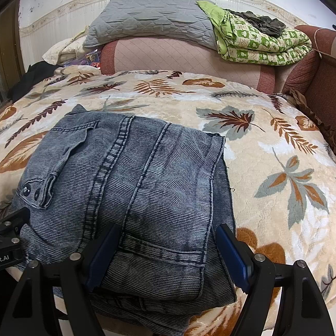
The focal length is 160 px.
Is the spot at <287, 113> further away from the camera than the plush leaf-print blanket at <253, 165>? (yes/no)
Yes.

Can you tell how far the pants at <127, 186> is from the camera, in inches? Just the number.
4.7

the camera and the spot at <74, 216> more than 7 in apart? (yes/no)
No.

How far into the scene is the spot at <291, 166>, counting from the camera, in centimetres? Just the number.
21.4

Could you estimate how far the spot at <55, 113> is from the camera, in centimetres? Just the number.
30.8

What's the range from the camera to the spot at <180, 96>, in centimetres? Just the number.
35.9

